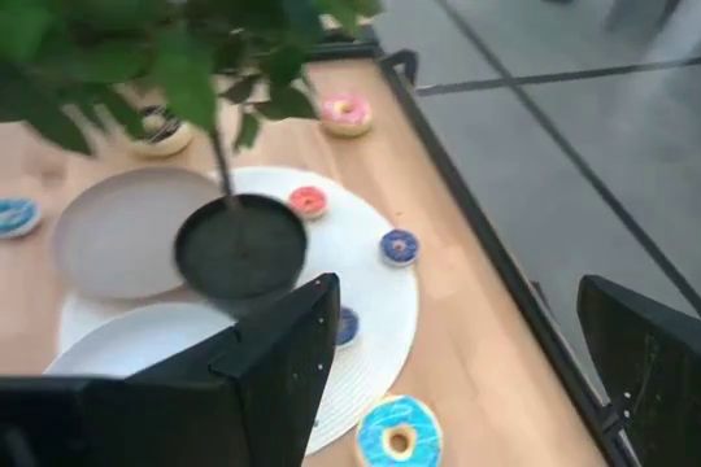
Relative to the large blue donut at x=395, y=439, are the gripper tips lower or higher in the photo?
higher
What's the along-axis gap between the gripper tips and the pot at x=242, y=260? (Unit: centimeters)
26.8cm
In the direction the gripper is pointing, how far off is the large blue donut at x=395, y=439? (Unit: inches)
7.9in
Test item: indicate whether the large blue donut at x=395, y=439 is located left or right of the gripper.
left
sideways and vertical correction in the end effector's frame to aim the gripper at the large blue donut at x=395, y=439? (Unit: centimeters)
left 2.9cm, down 26.2cm
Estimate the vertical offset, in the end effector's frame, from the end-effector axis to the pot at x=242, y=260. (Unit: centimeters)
down 10.9cm
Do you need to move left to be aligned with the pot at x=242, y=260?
yep
